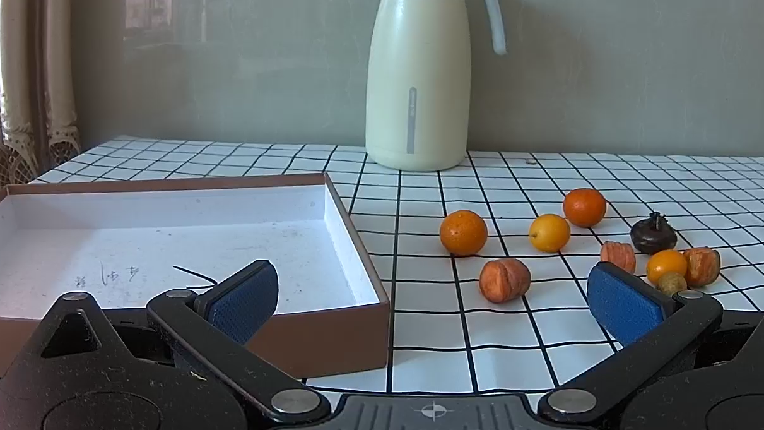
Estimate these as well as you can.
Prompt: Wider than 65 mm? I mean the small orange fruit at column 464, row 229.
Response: no

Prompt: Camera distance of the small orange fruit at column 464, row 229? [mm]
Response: 384 mm

